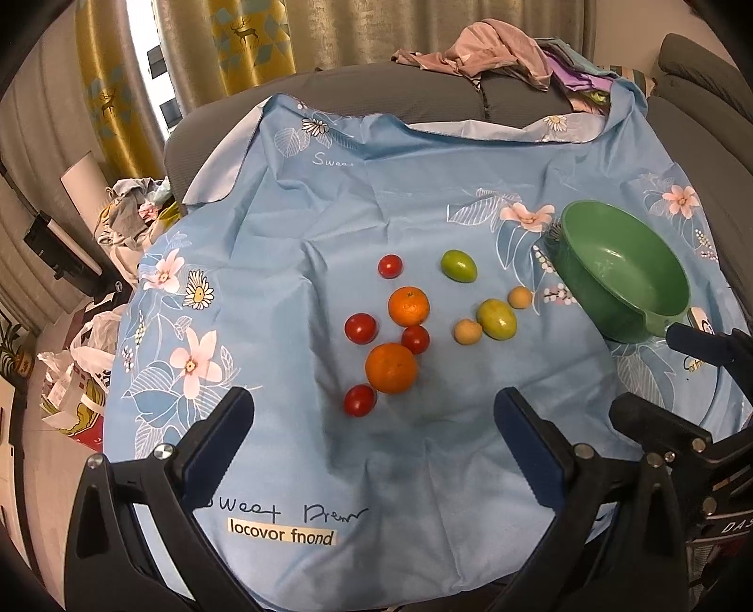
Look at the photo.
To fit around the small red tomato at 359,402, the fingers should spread 2.8cm.
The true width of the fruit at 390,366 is 4.5cm.
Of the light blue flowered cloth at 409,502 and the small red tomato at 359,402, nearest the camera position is the light blue flowered cloth.
